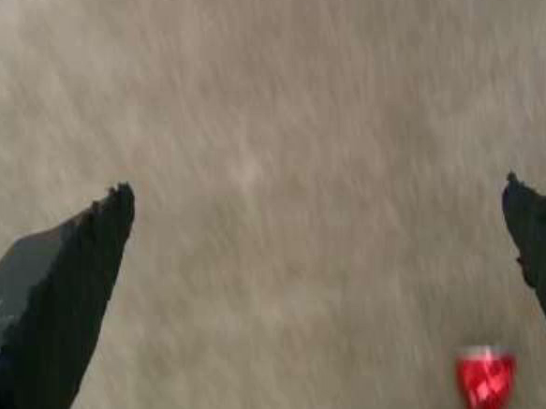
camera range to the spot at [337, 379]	44.0cm
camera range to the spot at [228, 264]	49.0cm
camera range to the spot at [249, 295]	47.6cm
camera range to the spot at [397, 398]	42.6cm
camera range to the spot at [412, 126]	49.2cm
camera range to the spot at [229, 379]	45.8cm
